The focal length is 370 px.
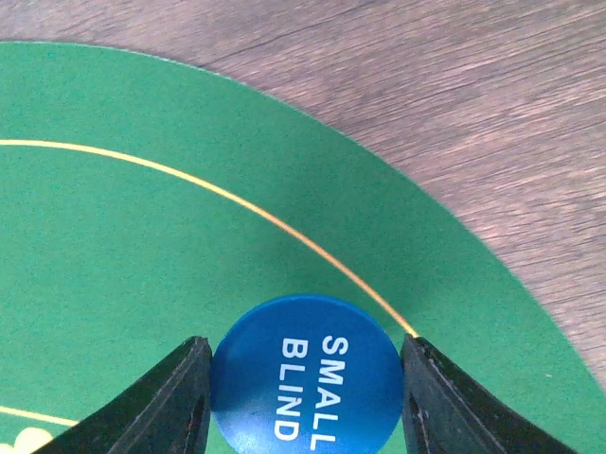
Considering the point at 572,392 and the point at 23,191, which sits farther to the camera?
the point at 23,191

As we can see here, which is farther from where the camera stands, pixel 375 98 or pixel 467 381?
pixel 375 98

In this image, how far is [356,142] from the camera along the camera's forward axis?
12.2 cm

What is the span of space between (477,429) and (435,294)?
64 mm

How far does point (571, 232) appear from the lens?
0.116 meters

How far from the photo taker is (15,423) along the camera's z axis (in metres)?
0.136

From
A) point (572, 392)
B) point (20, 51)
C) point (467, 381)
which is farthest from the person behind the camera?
point (20, 51)

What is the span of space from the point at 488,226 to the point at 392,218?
0.101 ft

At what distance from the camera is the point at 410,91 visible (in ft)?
0.397

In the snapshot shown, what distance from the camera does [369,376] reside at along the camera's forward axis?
0.089 metres

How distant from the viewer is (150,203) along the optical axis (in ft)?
0.426

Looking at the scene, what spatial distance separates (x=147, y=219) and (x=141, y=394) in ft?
0.255

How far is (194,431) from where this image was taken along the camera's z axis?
8.6 cm

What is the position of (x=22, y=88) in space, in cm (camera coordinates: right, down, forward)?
(-10.3, -5.1, 13.5)

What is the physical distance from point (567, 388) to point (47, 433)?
0.588 ft

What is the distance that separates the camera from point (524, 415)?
116 mm

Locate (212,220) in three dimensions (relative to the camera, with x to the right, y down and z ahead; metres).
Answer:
(-0.030, -0.002, 0.127)

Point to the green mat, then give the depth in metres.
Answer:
[141, 235], 0.130 metres
